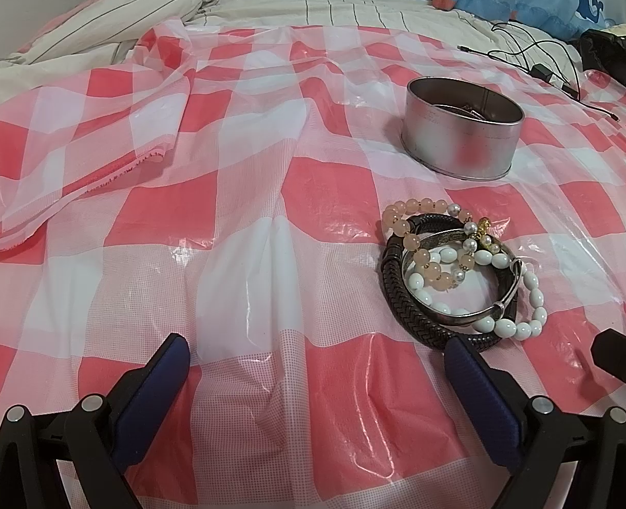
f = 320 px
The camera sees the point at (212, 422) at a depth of 9.1 cm.
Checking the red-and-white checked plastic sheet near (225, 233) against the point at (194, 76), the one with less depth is the red-and-white checked plastic sheet near (225, 233).
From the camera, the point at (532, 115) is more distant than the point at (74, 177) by 11.3 cm.
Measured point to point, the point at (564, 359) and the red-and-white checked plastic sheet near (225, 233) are 17.0 cm apart.
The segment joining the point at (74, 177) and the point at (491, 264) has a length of 25.1 cm.
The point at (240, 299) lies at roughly 11.5 cm from the camera.
